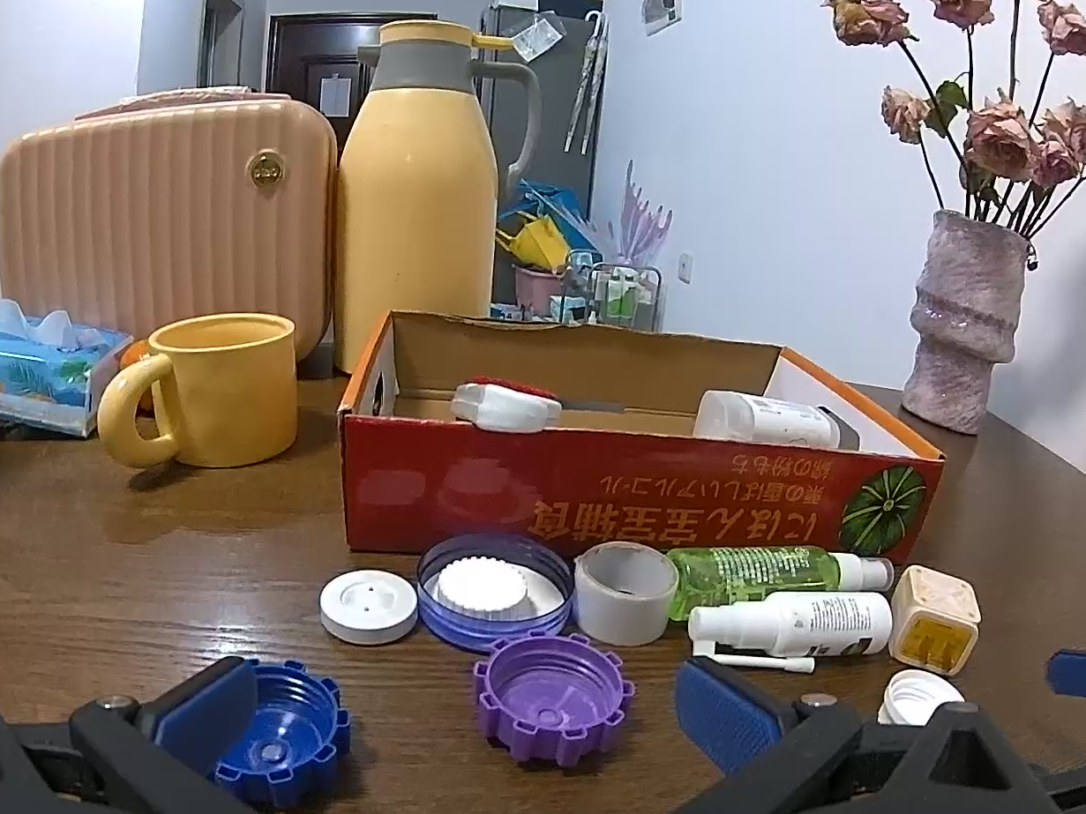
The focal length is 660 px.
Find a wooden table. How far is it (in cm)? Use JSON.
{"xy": [74, 583], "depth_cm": 27.1}
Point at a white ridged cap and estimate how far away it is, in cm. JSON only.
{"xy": [484, 591], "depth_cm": 26.4}
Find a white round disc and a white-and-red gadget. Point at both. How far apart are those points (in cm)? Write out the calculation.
White round disc: at (368, 606), depth ≈ 26.3 cm
White-and-red gadget: at (502, 405), depth ≈ 23.6 cm
Offset across the image ≈ 9.3 cm
Depth offset = 26.3 − 23.6 = 2.7 cm
Total distance = √(offset across the image² + depth offset²) = √(9.3² + 2.7²) = 9.7 cm
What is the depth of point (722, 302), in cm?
164.0
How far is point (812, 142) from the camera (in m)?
1.13
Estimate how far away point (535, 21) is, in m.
2.42
